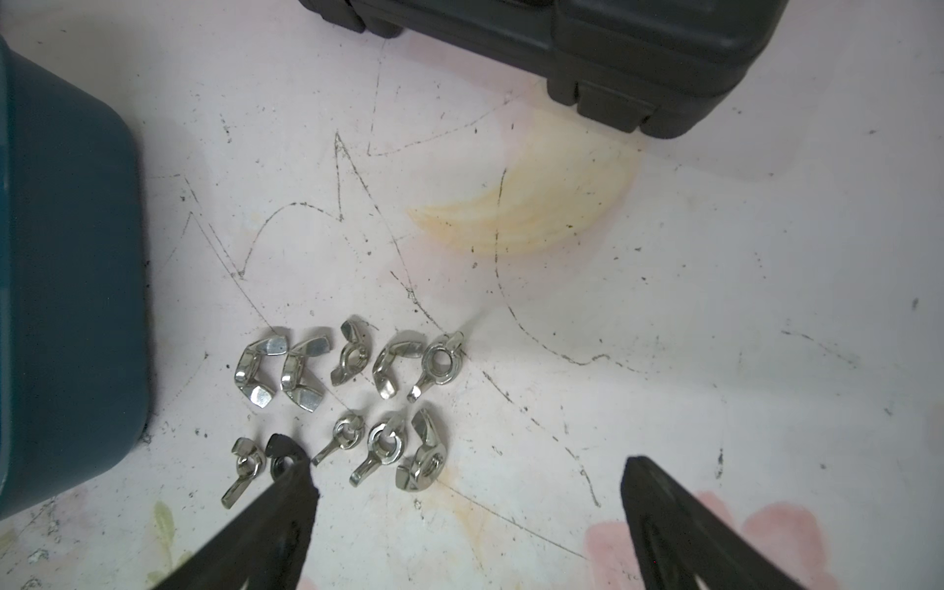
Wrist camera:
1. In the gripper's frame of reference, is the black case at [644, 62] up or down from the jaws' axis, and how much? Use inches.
4.0 up
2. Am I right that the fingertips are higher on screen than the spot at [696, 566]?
yes
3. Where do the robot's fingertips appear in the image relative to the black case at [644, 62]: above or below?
below
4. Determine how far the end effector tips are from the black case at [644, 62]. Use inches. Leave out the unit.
5.7
